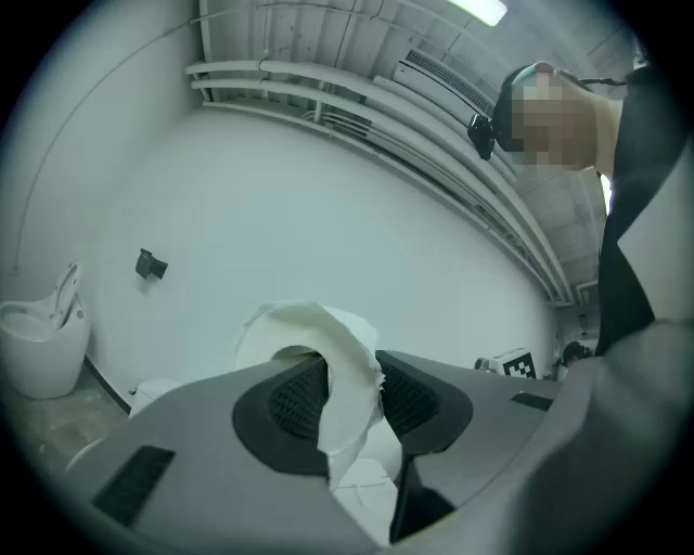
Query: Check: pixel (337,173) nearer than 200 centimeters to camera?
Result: Yes.
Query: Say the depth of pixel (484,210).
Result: Approximately 140.9 centimeters.
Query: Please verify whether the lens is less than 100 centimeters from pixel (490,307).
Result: No.
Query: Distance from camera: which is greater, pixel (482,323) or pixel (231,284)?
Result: Pixel (482,323).
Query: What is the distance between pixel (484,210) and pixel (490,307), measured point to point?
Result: Approximately 104.0 centimeters.
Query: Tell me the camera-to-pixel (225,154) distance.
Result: Approximately 94.4 centimeters.
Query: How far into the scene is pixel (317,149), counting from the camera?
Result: Approximately 118.8 centimeters.
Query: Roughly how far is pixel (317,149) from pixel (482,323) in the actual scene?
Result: Approximately 216.4 centimeters.
